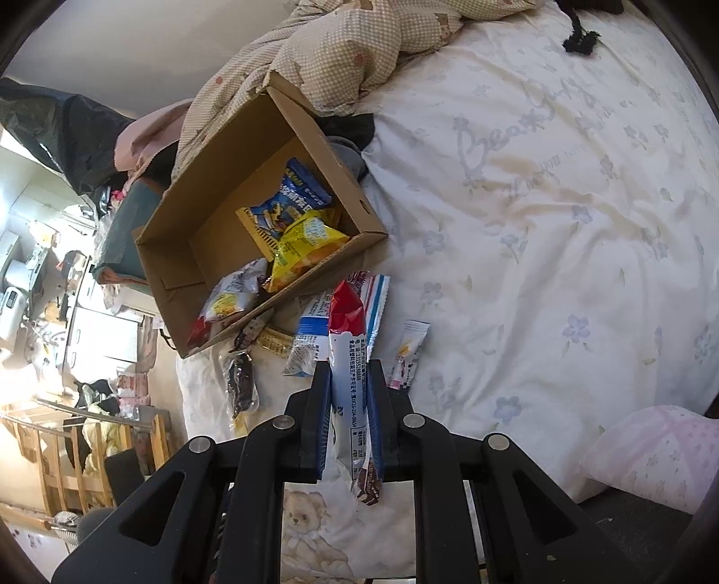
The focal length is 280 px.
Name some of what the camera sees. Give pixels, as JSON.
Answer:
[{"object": "cardboard box", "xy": [314, 130]}, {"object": "pink pillow", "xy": [661, 454]}, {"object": "checked quilt", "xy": [341, 49]}]

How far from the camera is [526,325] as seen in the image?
0.572 ft

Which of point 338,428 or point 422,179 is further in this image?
point 422,179

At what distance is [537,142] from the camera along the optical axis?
0.18 m

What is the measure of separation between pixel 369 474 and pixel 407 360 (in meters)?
0.10

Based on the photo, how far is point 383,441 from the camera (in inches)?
2.72

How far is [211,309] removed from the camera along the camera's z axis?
0.29 m

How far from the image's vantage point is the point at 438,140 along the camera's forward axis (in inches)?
10.13

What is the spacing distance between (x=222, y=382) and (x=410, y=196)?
35.3 cm

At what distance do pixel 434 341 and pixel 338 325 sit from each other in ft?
0.44

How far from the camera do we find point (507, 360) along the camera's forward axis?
177 mm

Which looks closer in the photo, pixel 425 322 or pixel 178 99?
pixel 425 322

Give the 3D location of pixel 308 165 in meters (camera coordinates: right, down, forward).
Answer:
(-0.048, -0.159, 0.302)

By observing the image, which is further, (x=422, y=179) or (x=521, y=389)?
(x=422, y=179)

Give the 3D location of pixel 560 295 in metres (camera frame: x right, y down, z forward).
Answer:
(0.157, -0.002, 0.161)

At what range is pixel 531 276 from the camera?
0.585ft

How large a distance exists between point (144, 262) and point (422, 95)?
447 mm

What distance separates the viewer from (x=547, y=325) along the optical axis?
0.16m
